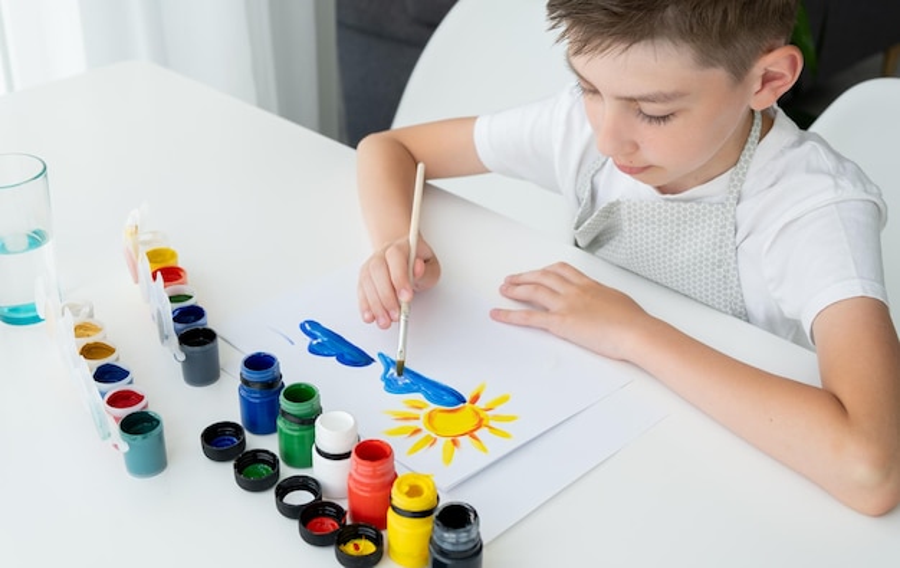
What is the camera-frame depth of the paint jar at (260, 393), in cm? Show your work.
Edge pixels: (263, 351), (257, 435)
True size across the view ≈ 6.5 cm
Size in pixels = √((263 − 257)² + (435 − 351)²) = 84 px
Focal length ≈ 1060 px
Depth = focal length × true size / size in pixels = 1060 × 6.5 / 84 = 82.0 cm
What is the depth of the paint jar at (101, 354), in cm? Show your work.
Edge pixels: (83, 359), (114, 345)
True size across the view ≈ 2.9 cm
Size in pixels = √((114 − 83)² + (359 − 345)²) = 34 px
Depth = focal length × true size / size in pixels = 1060 × 2.9 / 34 = 90.4 cm
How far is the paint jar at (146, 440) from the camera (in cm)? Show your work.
Edge pixels: (139, 410), (148, 477)
True size across the view ≈ 5.0 cm
Size in pixels = √((148 − 139)² + (477 − 410)²) = 68 px
Depth = focal length × true size / size in pixels = 1060 × 5.0 / 68 = 77.9 cm
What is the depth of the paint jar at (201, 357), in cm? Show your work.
Edge pixels: (197, 327), (203, 387)
True size across the view ≈ 5.0 cm
Size in pixels = √((203 − 197)² + (387 − 327)²) = 60 px
Depth = focal length × true size / size in pixels = 1060 × 5.0 / 60 = 88.3 cm
